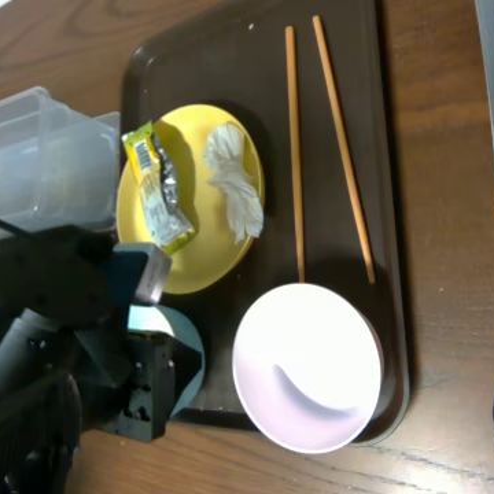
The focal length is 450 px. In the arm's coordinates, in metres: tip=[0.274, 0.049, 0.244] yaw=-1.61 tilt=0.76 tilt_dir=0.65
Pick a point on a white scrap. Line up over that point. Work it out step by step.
White scrap: at (231, 176)
Going straight down, the gripper lands at: (465, 337)
Error right in the picture ≈ -0.179 m
Error up in the picture ≈ 0.132 m
Picture right, in the arm's axes = (cos(yaw), sin(yaw)) = (cos(-1.61), sin(-1.61)) = (-0.039, -0.999)
Picture up, in the arm's axes = (-sin(yaw), cos(yaw)) = (0.999, -0.039)
Move = error right × picture right + error up × picture up = -0.179 × (-0.039, -0.999) + 0.132 × (0.999, -0.039) = (0.139, 0.174) m
New position = tip + move = (0.274, 0.049) + (0.139, 0.174) = (0.413, 0.223) m
Distance to move = √(0.139² + 0.174²) = 0.223 m
Already lined up (within 0.02 m)? 0.223 ≥ 0.02, so no
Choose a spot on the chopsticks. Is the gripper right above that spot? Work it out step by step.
Chopsticks: at (345, 153)
Going straight down, the gripper lands at: (465, 337)
Error right in the picture ≈ -0.084 m
Error up in the picture ≈ 0.144 m
Picture right, in the arm's axes = (cos(yaw), sin(yaw)) = (cos(-1.61), sin(-1.61)) = (-0.039, -0.999)
Picture up, in the arm's axes = (-sin(yaw), cos(yaw)) = (0.999, -0.039)
Move = error right × picture right + error up × picture up = -0.084 × (-0.039, -0.999) + 0.144 × (0.999, -0.039) = (0.147, 0.078) m
New position = tip + move = (0.274, 0.049) + (0.147, 0.078) = (0.421, 0.127) m
Distance to move = √(0.147² + 0.078²) = 0.166 m
Lined up (within 0.02 m)? 0.166 ≥ 0.02, so no
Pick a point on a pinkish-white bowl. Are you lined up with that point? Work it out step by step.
Pinkish-white bowl: at (306, 367)
Going straight down, the gripper lands at: (465, 337)
Error right in the picture ≈ -0.121 m
Error up in the picture ≈ -0.028 m
Picture right, in the arm's axes = (cos(yaw), sin(yaw)) = (cos(-1.61), sin(-1.61)) = (-0.039, -0.999)
Picture up, in the arm's axes = (-sin(yaw), cos(yaw)) = (0.999, -0.039)
Move = error right × picture right + error up × picture up = -0.121 × (-0.039, -0.999) + (-0.028) × (0.999, -0.039) = (-0.023, 0.122) m
New position = tip + move = (0.274, 0.049) + (-0.023, 0.122) = (0.251, 0.171) m
Distance to move = √((-0.023)² + 0.122²) = 0.124 m
Lined up (within 0.02 m)? 0.124 ≥ 0.02, so no
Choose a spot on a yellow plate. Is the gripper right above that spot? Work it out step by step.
Yellow plate: at (188, 206)
Going straight down, the gripper lands at: (465, 337)
Error right in the picture ≈ -0.253 m
Error up in the picture ≈ 0.118 m
Picture right, in the arm's axes = (cos(yaw), sin(yaw)) = (cos(-1.61), sin(-1.61)) = (-0.039, -0.999)
Picture up, in the arm's axes = (-sin(yaw), cos(yaw)) = (0.999, -0.039)
Move = error right × picture right + error up × picture up = -0.253 × (-0.039, -0.999) + 0.118 × (0.999, -0.039) = (0.128, 0.248) m
New position = tip + move = (0.274, 0.049) + (0.128, 0.248) = (0.402, 0.297) m
Distance to move = √(0.128² + 0.248²) = 0.279 m
Lined up (within 0.02 m)? 0.279 ≥ 0.02, so no
